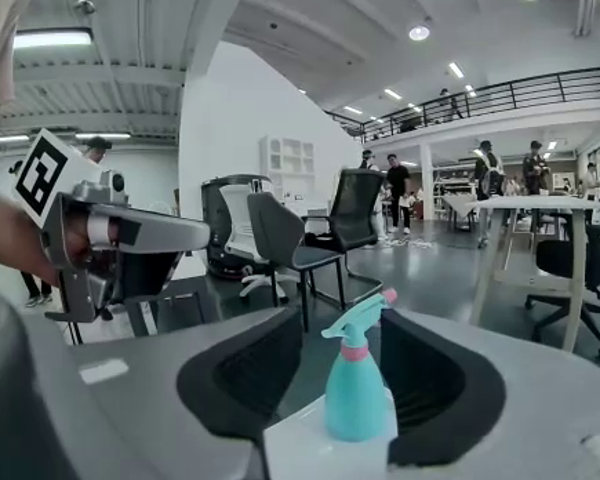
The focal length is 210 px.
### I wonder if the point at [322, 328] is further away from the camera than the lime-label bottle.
No lime-label bottle in this image.

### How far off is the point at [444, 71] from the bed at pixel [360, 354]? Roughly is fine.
No bed visible.

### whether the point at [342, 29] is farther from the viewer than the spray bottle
Yes.

